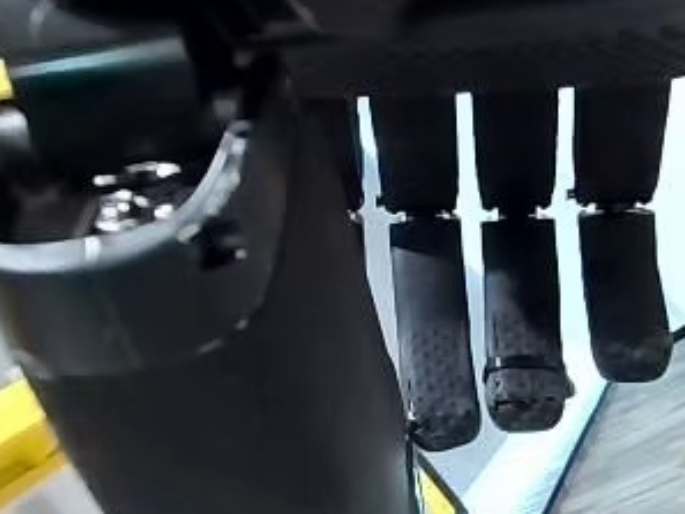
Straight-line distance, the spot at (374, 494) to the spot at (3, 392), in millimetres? About 769 mm.
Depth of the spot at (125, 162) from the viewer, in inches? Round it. About 3 in.
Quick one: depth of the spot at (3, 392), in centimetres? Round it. About 76 cm.
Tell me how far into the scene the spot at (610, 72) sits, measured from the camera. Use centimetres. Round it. About 8 cm.
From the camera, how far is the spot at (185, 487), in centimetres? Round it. About 7 cm.
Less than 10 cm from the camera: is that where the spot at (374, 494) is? Yes.
